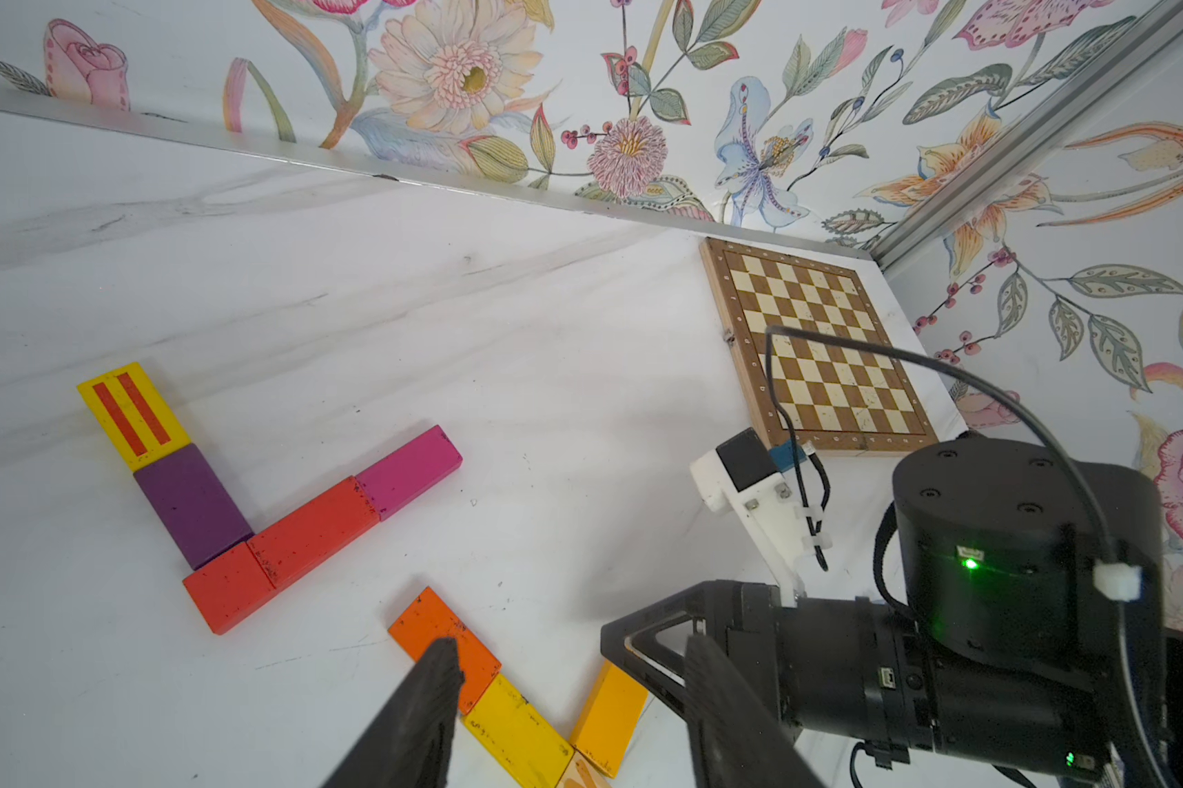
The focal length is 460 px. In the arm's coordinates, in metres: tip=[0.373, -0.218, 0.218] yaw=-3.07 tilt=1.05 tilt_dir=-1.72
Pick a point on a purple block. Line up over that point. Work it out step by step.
Purple block: at (193, 504)
Where the gripper would land: (443, 686)
Error right in the image ≈ -0.141 m
Error up in the image ≈ 0.076 m
Image right, in the arm's axes = (cos(yaw), sin(yaw)) = (cos(-3.07), sin(-3.07)) = (-0.997, -0.072)
Image up, in the arm's axes = (-sin(yaw), cos(yaw)) = (0.072, -0.997)
Move = error right * image right + error up * image up = -0.141 * (-0.997, -0.072) + 0.076 * (0.072, -0.997) = (0.146, -0.066) m
Goal = tip + move = (0.373, -0.218) + (0.146, -0.066) = (0.519, -0.284) m
Distance to move = sqrt(0.146^2 + (-0.066)^2) = 0.160 m
Lined up before the move (within 0.02 m)? 0.160 >= 0.02, so no
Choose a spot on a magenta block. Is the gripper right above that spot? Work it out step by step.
Magenta block: at (408, 471)
Where the gripper would land: (443, 686)
Error right in the image ≈ -0.038 m
Error up in the image ≈ 0.108 m
Image right, in the arm's axes = (cos(yaw), sin(yaw)) = (cos(-3.07), sin(-3.07)) = (-0.997, -0.072)
Image up, in the arm's axes = (-sin(yaw), cos(yaw)) = (0.072, -0.997)
Move = error right * image right + error up * image up = -0.038 * (-0.997, -0.072) + 0.108 * (0.072, -0.997) = (0.046, -0.105) m
Goal = tip + move = (0.373, -0.218) + (0.046, -0.105) = (0.419, -0.323) m
Distance to move = sqrt(0.046^2 + (-0.105)^2) = 0.115 m
Lined up (within 0.02 m)? 0.115 >= 0.02, so no
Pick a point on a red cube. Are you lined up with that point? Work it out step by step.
Red cube: at (229, 594)
Where the gripper would land: (443, 686)
Error right in the image ≈ -0.112 m
Error up in the image ≈ 0.036 m
Image right, in the arm's axes = (cos(yaw), sin(yaw)) = (cos(-3.07), sin(-3.07)) = (-0.997, -0.072)
Image up, in the arm's axes = (-sin(yaw), cos(yaw)) = (0.072, -0.997)
Move = error right * image right + error up * image up = -0.112 * (-0.997, -0.072) + 0.036 * (0.072, -0.997) = (0.114, -0.028) m
Goal = tip + move = (0.373, -0.218) + (0.114, -0.028) = (0.487, -0.246) m
Distance to move = sqrt(0.114^2 + (-0.028)^2) = 0.117 m
Lined up (within 0.02 m)? 0.117 >= 0.02, so no
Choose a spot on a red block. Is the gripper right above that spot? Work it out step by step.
Red block: at (315, 530)
Where the gripper would land: (443, 686)
Error right in the image ≈ -0.081 m
Error up in the image ≈ 0.069 m
Image right, in the arm's axes = (cos(yaw), sin(yaw)) = (cos(-3.07), sin(-3.07)) = (-0.997, -0.072)
Image up, in the arm's axes = (-sin(yaw), cos(yaw)) = (0.072, -0.997)
Move = error right * image right + error up * image up = -0.081 * (-0.997, -0.072) + 0.069 * (0.072, -0.997) = (0.086, -0.063) m
Goal = tip + move = (0.373, -0.218) + (0.086, -0.063) = (0.459, -0.281) m
Distance to move = sqrt(0.086^2 + (-0.063)^2) = 0.107 m
Lined up (within 0.02 m)? 0.107 >= 0.02, so no
